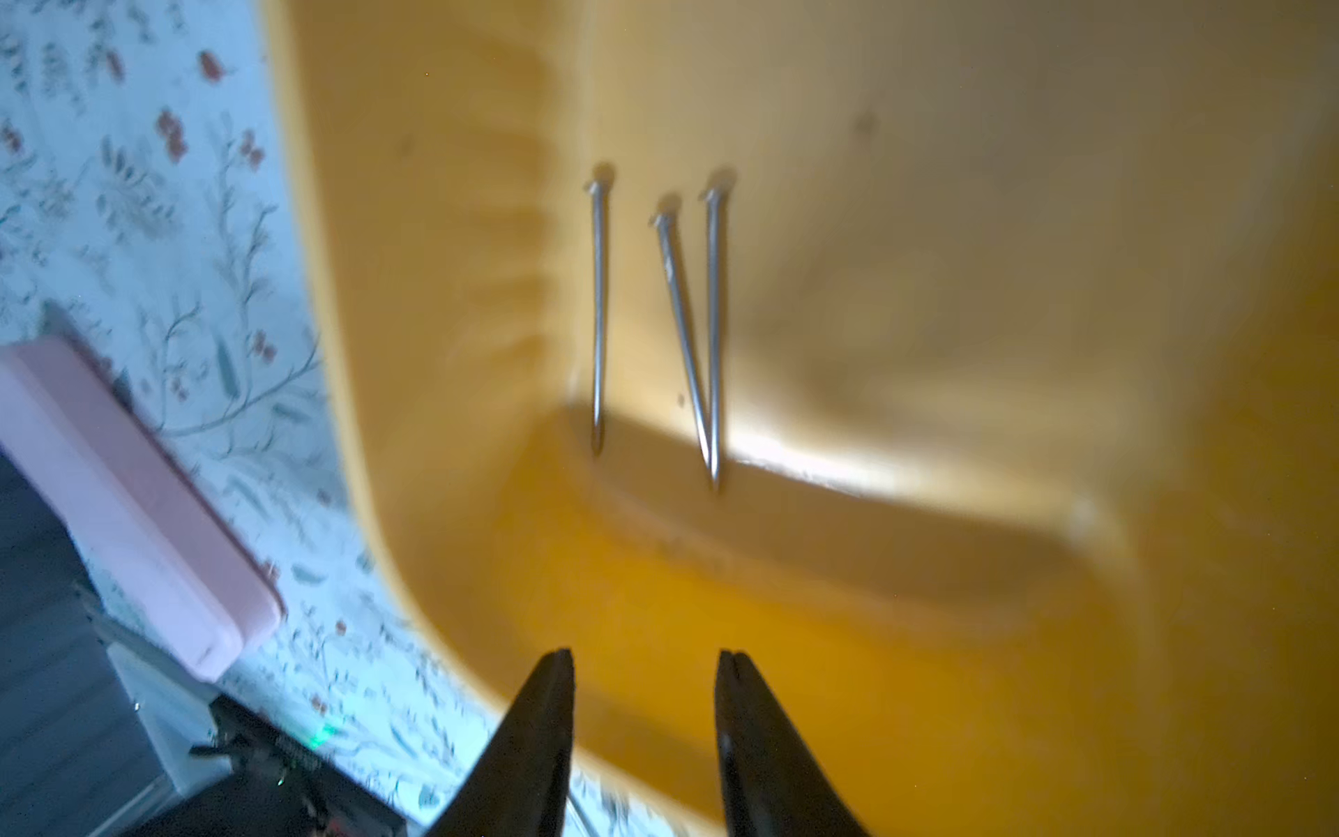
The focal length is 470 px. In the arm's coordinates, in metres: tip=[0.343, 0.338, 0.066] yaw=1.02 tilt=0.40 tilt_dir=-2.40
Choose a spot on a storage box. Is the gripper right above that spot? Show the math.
Storage box: at (941, 217)
Spot straight below the gripper: (717, 539)
Offset right in the image ≈ 0.042 m
Offset up in the image ≈ 0.082 m
Image right, in the arm's axes = (cos(yaw), sin(yaw)) = (cos(1.02), sin(1.02)) = (0.523, 0.852)
Image up, in the arm's axes = (-sin(yaw), cos(yaw)) = (-0.852, 0.523)
Move = offset right * image right + offset up * image up = 0.042 * (0.523, 0.852) + 0.082 * (-0.852, 0.523) = (-0.048, 0.079) m
New position = tip + move = (0.343, 0.338) + (-0.048, 0.079) = (0.295, 0.417) m
Distance to move = sqrt((-0.048)^2 + 0.079^2) = 0.092 m
Lined up (within 0.02 m)? 0.092 >= 0.02, so no
